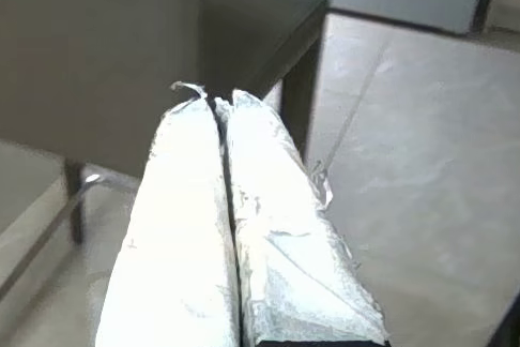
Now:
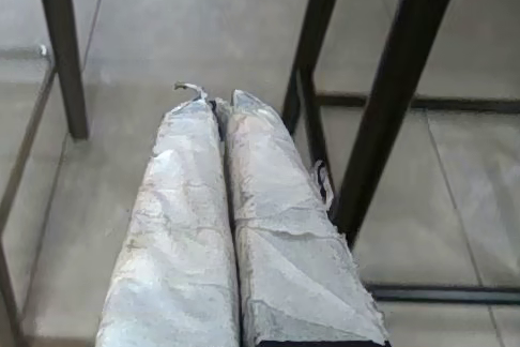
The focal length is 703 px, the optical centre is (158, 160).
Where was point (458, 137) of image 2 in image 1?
out of view
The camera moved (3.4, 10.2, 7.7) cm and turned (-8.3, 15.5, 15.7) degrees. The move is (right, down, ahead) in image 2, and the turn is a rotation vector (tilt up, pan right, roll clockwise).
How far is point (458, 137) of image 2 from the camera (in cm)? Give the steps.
Match in image 1: out of view, so can't triangulate
Depth by eye ≈ 115.1 cm
